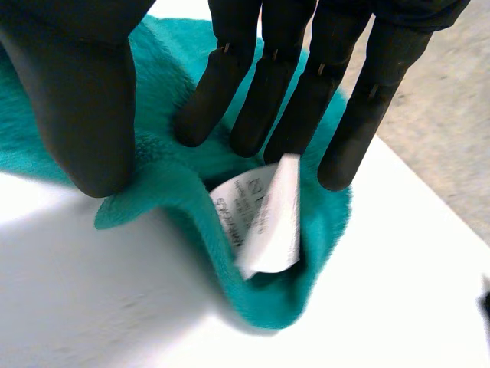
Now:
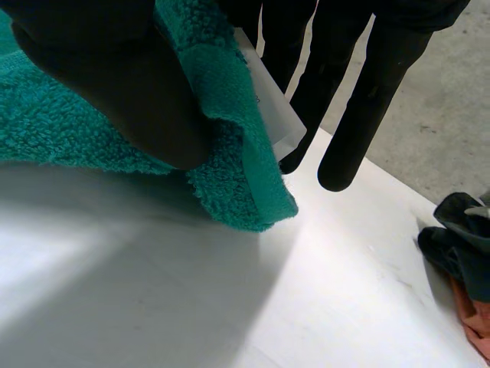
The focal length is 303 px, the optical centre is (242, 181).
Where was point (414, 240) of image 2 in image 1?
[477, 297]
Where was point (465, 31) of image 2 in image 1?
out of view
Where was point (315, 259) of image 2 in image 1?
[360, 296]
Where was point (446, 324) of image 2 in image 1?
out of view
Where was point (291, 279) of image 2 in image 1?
[329, 316]
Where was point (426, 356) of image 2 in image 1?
out of view
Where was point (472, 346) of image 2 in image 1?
out of view
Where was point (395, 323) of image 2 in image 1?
out of view
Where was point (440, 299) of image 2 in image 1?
out of view
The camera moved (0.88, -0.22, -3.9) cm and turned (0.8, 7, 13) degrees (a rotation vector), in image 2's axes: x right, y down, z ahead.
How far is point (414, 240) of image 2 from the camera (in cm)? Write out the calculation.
Same point in image 1: (477, 297)
Lens distortion: small
Corrected for the turn = (477, 297) rotated by (-0.8, -7, -13) degrees = (442, 244)
Disparity in x = 442 − 414 = 28 px
Pixels from centre = 442 − 242 = 200 px
Depth = (focal length × move right − pixels from centre × move ahead) / disparity = (303 × 0.88 − 200 × (-3.9)) / 28 = (266.64 − (-780)) / 28 = 1046.64 / 28 = 37.4 cm
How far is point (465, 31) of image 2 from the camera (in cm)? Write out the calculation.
Same point in image 1: out of view, so can't triangulate
Depth ≈ 49.9 cm
